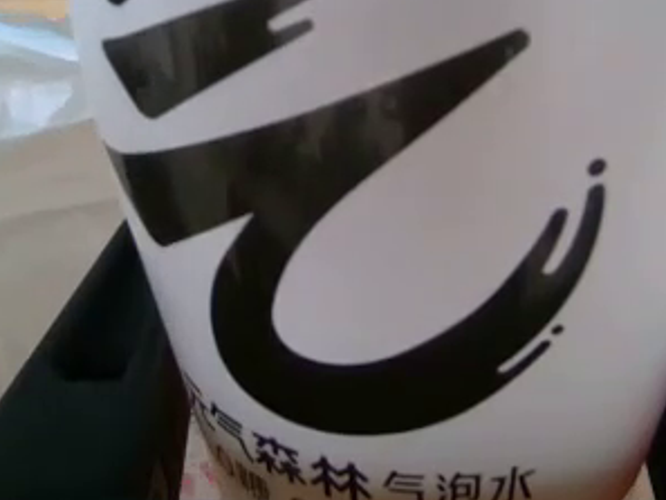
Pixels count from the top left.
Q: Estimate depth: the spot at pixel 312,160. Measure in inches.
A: 2.4
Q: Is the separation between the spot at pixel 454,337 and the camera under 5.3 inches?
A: Yes
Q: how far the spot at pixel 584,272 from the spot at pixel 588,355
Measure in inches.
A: 0.4
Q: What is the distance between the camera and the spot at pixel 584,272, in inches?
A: 2.6
